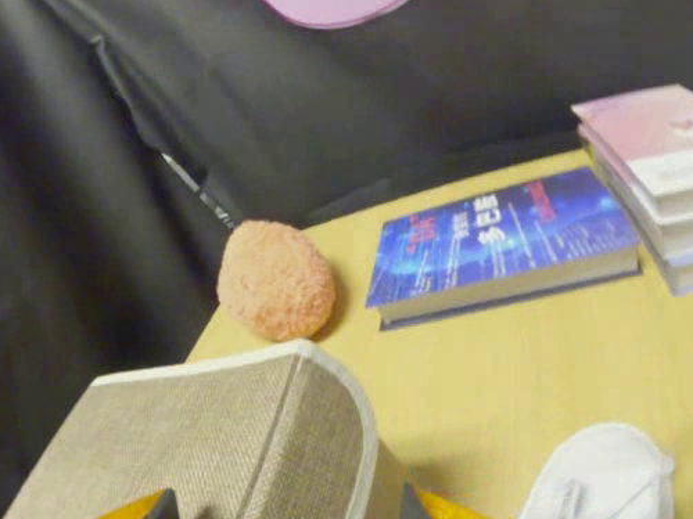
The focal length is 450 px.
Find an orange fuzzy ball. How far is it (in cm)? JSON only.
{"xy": [277, 283], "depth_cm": 41.0}
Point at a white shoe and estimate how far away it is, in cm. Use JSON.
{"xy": [598, 511], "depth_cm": 14.4}
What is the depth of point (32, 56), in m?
0.534
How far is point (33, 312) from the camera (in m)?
0.583
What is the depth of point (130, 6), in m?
0.519
